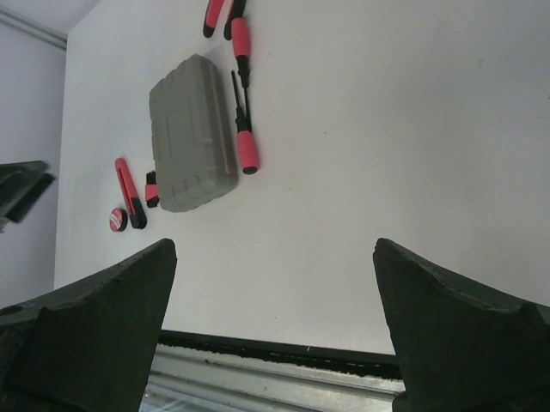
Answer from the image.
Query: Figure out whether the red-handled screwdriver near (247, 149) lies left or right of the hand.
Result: It's left for the red-handled screwdriver near (247, 149).
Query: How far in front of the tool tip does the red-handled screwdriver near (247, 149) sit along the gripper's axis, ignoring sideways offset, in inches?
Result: Around 9.2 inches to go.
